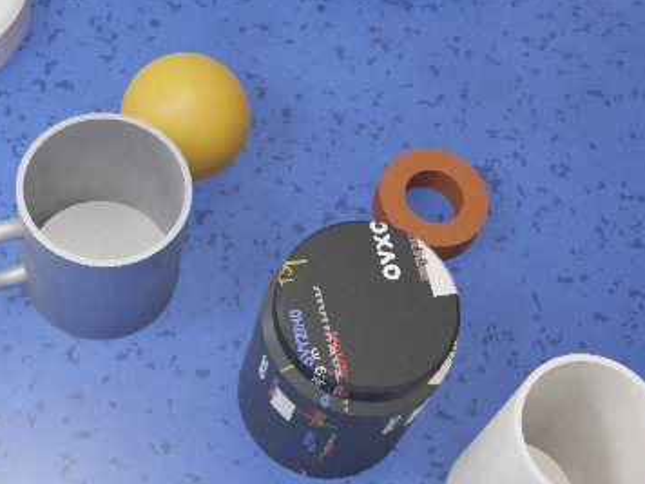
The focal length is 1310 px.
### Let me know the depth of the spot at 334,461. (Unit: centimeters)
60.2 cm

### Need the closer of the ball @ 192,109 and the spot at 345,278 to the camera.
the spot at 345,278

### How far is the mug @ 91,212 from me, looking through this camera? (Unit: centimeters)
67.0 cm

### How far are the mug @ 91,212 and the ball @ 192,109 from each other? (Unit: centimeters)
8.1 cm

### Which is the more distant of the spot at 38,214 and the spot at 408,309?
the spot at 38,214

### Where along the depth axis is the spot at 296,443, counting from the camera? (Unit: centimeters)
59.3 cm

